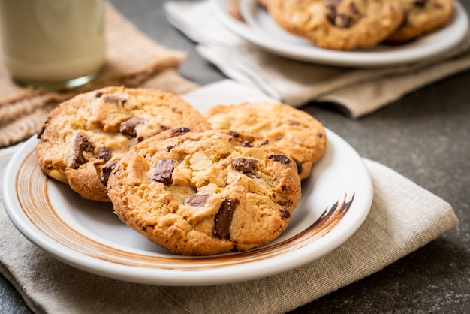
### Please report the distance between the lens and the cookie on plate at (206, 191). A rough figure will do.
38 centimeters

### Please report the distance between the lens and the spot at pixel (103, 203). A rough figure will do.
42 centimeters

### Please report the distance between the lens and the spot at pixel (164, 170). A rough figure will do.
39 centimeters

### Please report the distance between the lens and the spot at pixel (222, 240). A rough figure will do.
37 centimeters

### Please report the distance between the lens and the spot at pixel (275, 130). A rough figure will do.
45 centimeters

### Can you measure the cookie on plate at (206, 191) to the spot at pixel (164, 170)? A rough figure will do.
2 centimeters

